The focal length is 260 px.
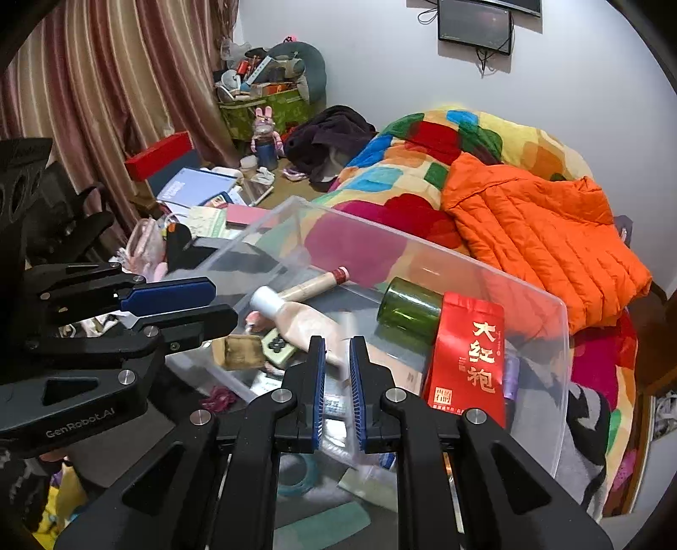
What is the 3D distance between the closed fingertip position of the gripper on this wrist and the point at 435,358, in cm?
7.1

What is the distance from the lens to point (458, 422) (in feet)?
0.219

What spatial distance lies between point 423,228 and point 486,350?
0.974 ft

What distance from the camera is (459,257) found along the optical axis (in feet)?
0.584

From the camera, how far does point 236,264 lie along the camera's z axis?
19.8 centimetres

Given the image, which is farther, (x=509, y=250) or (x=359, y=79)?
(x=359, y=79)

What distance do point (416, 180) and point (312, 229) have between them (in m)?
0.409

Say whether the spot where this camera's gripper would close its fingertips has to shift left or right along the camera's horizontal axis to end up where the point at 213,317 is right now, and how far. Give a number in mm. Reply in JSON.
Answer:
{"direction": "left", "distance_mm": 60}

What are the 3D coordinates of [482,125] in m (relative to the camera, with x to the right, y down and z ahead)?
(0.440, -0.454, 0.572)

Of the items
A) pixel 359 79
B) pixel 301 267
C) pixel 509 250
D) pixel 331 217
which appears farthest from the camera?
pixel 359 79

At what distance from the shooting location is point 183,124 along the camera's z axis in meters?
1.297

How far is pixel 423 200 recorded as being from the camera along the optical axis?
499 mm

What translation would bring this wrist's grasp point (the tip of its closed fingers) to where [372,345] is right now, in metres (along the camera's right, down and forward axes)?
(0.033, 0.018, 0.084)

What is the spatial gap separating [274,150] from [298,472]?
110.8 centimetres

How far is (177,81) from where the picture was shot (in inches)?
41.83

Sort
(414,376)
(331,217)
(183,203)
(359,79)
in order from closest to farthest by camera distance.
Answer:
(414,376), (331,217), (183,203), (359,79)

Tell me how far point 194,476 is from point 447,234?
17.72 inches

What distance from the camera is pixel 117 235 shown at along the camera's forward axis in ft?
4.192

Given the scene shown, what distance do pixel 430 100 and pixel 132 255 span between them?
1.644 m

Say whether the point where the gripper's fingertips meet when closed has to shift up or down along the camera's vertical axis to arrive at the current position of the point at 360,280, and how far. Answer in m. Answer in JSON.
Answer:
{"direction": "up", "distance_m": 0.037}

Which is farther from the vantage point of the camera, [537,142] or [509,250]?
[537,142]

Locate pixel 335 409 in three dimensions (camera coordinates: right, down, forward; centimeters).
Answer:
(0.2, 8.7, 16.1)

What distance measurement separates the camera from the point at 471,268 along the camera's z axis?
17.6 cm

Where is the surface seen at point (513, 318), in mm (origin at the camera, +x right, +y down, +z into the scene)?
(148, 31, 176)

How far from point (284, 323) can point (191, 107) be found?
1788 mm

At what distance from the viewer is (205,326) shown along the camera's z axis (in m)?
0.116

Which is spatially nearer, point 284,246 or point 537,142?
point 284,246
